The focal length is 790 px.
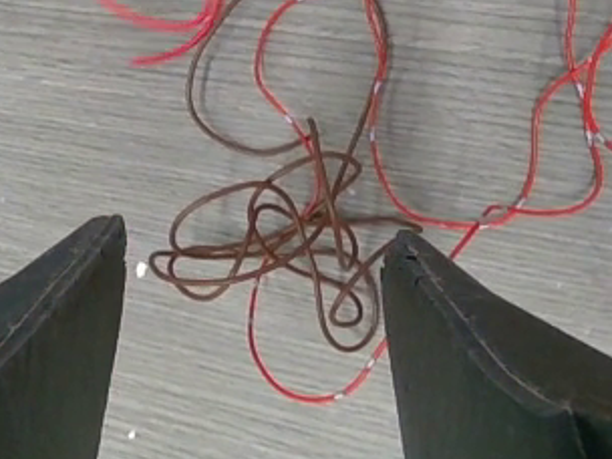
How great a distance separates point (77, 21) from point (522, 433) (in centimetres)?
24.1

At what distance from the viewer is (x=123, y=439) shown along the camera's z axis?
29.5 cm

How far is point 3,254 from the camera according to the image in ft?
0.967

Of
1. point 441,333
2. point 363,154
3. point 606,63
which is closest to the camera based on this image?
point 441,333

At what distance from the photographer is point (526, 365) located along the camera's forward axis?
3.40 inches

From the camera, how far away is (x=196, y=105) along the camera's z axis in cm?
26.7

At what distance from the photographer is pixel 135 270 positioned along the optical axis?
282 millimetres

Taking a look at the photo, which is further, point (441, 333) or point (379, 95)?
point (379, 95)

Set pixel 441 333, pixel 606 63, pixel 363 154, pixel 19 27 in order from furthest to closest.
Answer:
pixel 19 27 → pixel 363 154 → pixel 606 63 → pixel 441 333

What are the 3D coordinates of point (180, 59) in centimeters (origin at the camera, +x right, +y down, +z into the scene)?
(-4.3, -5.9, 26.5)

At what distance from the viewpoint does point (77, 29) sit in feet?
0.895

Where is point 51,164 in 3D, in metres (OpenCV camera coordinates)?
(-0.093, -0.024, 0.284)

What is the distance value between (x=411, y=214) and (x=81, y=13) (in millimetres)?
135

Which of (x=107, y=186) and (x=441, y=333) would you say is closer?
(x=441, y=333)

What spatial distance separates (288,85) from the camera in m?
0.258

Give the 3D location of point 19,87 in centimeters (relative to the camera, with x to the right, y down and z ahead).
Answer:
(-10.6, -5.2, 28.2)

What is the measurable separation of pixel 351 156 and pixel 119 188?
0.084 metres

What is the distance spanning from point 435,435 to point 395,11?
0.168 m

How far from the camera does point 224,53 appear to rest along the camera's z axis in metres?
0.261

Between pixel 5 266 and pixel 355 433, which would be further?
pixel 5 266

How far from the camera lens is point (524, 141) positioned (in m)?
0.244

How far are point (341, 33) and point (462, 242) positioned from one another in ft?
0.253

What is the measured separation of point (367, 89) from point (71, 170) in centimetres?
11.2
